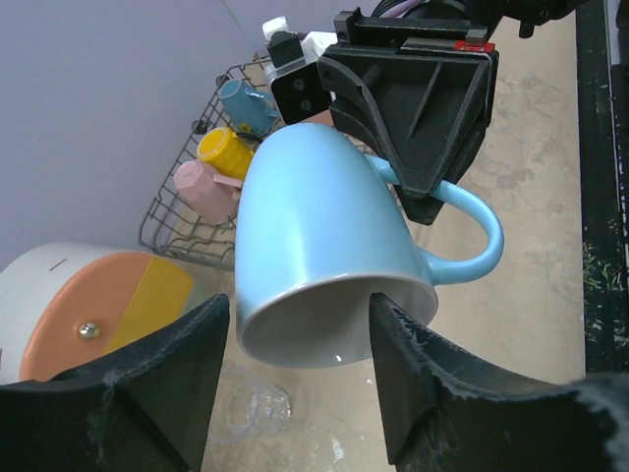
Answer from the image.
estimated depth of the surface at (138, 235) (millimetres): 703
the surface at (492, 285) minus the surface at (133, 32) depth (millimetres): -222
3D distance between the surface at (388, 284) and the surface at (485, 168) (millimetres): 445
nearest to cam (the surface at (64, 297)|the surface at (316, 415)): surface at (64, 297)
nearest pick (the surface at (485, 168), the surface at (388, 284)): surface at (388, 284)
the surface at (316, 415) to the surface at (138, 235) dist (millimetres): 460
